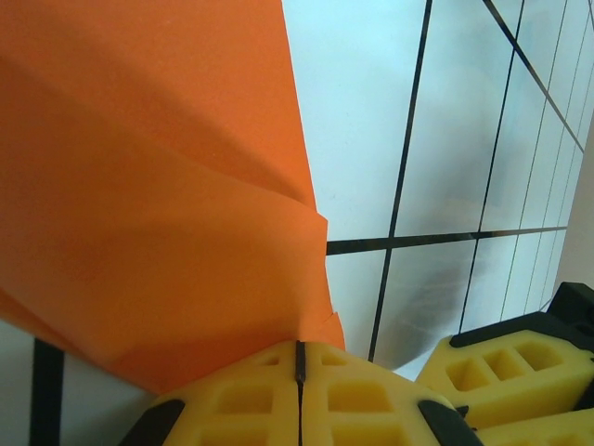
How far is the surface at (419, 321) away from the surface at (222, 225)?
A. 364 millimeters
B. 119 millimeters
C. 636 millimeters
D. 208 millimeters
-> B. 119 millimeters
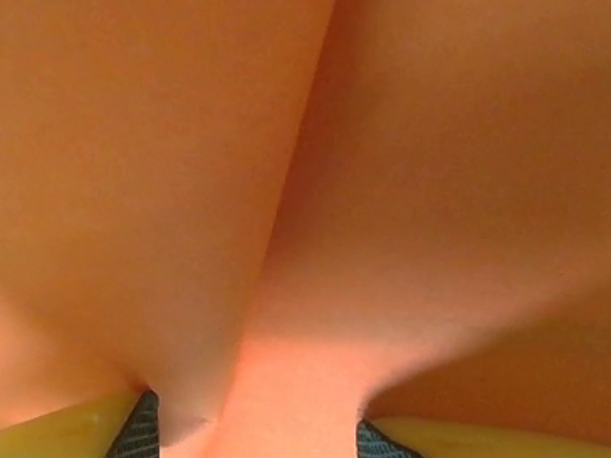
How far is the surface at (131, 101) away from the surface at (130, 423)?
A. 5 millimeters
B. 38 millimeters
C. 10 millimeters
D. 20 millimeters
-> B. 38 millimeters
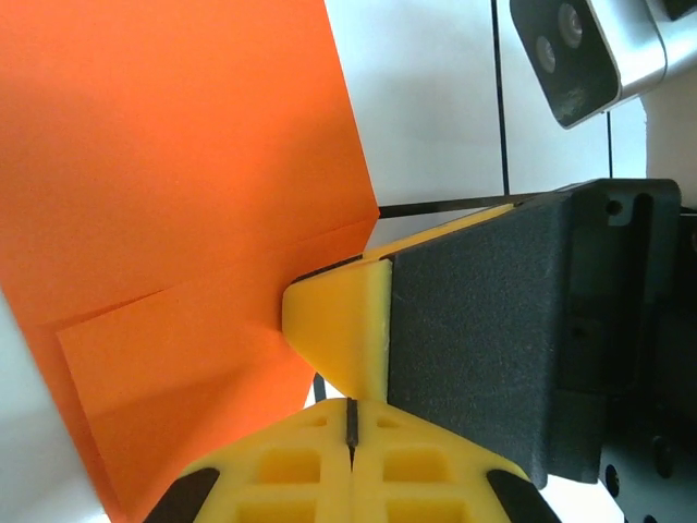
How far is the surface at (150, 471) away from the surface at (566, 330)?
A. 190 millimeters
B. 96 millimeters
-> B. 96 millimeters
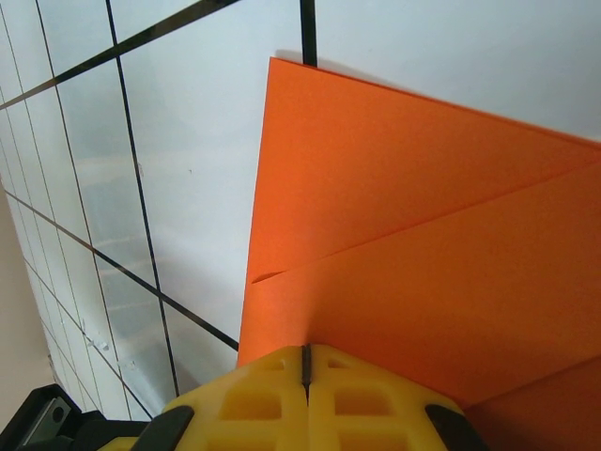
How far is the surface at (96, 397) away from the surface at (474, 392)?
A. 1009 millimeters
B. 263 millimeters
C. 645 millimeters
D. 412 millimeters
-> D. 412 millimeters
